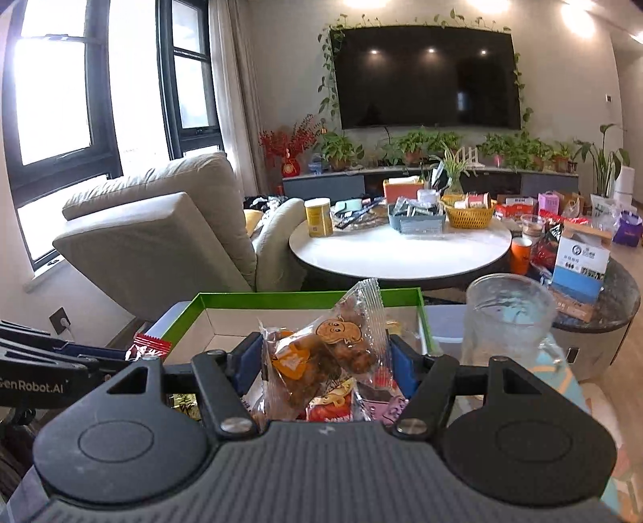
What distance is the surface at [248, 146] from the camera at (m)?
Roughly 2.203 metres from the viewpoint.

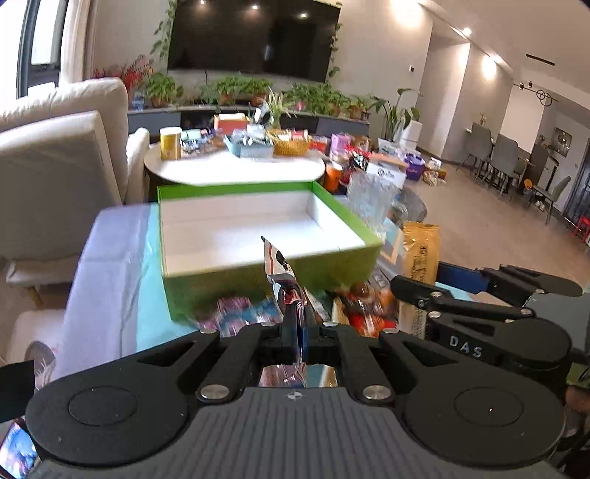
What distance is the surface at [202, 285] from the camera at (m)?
Roughly 0.264 metres from the viewpoint.

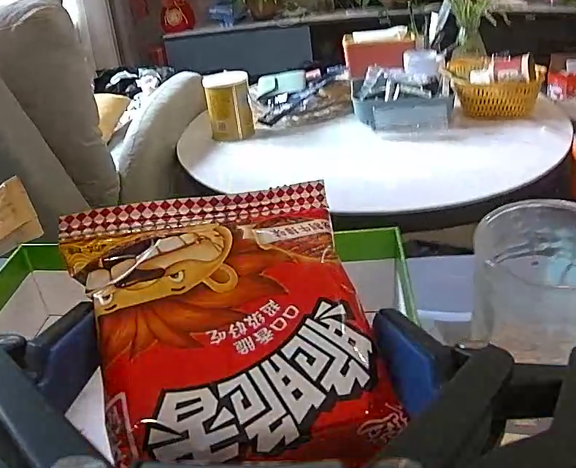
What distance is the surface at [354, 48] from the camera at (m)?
Roughly 1.168 metres from the viewpoint.

